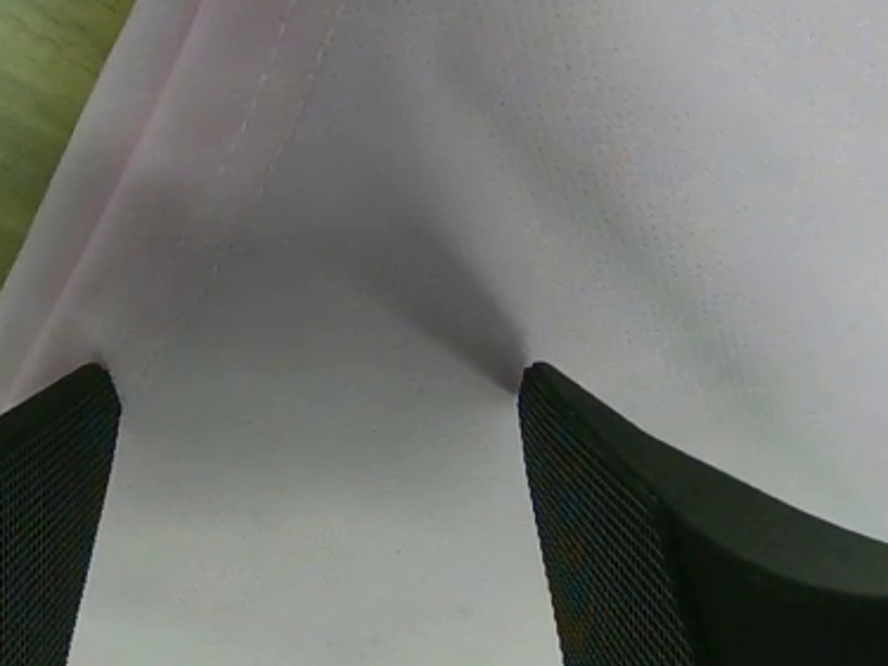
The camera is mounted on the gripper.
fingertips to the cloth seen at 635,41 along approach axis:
2.5 cm.
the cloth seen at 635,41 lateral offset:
4.6 cm to the right.
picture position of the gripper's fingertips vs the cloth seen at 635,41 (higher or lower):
Lower.
